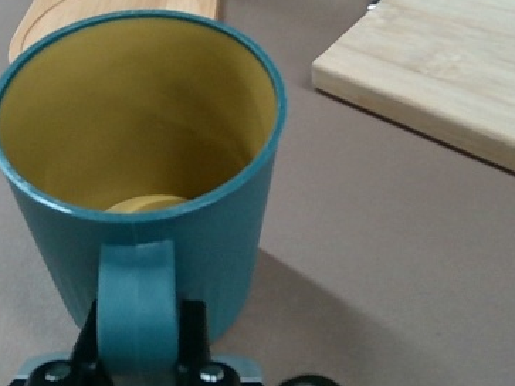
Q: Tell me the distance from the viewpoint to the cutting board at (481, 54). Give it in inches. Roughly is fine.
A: It's about 10in away.
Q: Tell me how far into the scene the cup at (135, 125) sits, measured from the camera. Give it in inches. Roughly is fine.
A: It's roughly 8in from the lens.
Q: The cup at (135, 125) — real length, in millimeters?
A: Best guess, 112mm.
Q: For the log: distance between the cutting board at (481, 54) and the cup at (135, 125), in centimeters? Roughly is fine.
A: 18cm or so.
